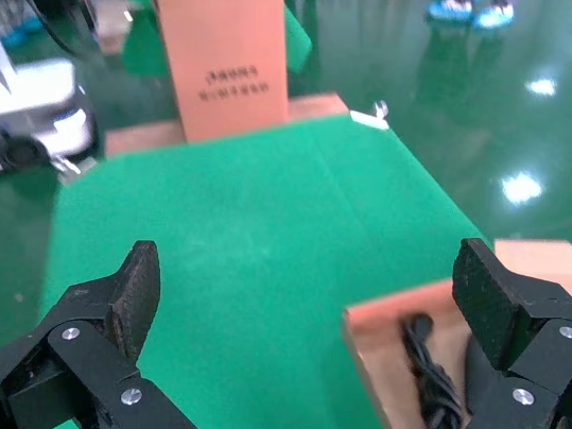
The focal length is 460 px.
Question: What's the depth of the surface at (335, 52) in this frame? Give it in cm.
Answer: 282.0 centimetres

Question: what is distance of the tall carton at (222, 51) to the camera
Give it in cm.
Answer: 158.4 centimetres

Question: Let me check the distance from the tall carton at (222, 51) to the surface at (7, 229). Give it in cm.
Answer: 113.2 centimetres

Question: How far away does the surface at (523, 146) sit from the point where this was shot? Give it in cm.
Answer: 195.1 centimetres

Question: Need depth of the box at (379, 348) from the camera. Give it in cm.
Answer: 50.4 centimetres

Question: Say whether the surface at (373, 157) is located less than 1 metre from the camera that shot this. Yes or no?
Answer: Yes

